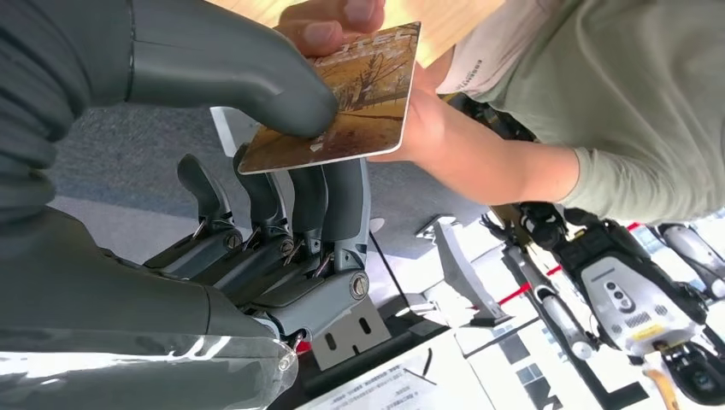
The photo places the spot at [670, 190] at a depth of 374 mm.
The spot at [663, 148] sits 372 mm from the camera.
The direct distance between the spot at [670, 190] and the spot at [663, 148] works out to 45 mm.
